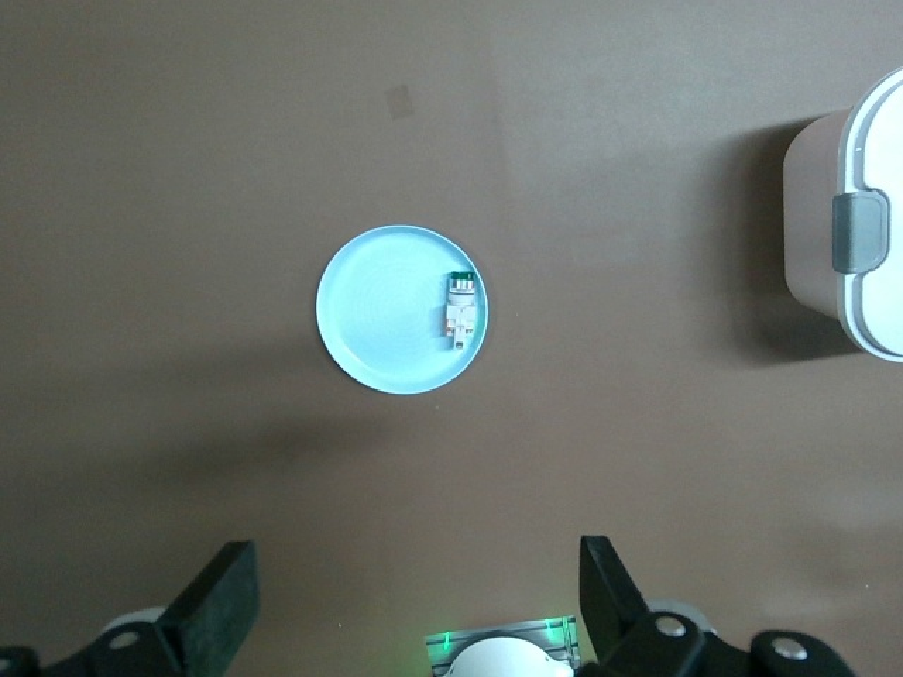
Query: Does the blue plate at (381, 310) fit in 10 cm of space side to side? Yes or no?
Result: no
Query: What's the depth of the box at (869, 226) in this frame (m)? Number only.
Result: 0.433
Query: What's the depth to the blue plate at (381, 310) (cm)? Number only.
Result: 60.1
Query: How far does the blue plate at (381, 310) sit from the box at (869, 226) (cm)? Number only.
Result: 44.9
